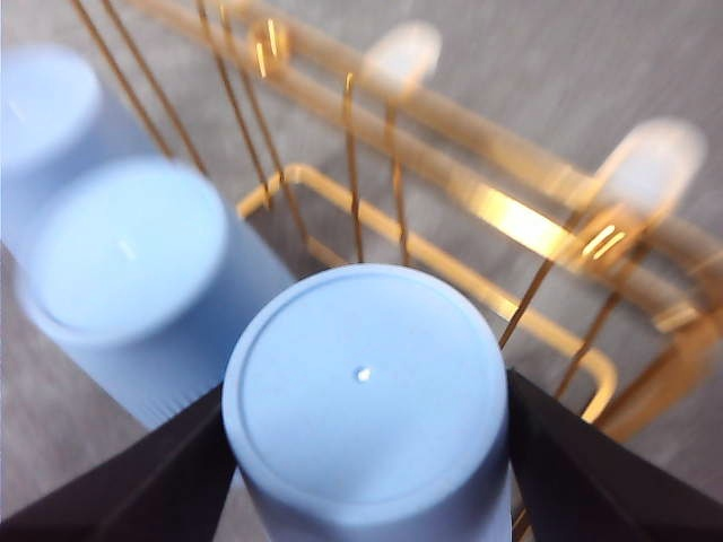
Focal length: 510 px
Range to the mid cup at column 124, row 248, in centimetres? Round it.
13 centimetres
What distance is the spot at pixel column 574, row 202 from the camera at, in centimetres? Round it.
29 centimetres
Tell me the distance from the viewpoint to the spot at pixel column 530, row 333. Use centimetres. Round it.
26 centimetres
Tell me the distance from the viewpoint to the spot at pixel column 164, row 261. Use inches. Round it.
5 inches
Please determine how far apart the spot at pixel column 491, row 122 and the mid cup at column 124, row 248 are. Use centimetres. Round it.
26 centimetres
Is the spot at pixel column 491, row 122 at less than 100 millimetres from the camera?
no
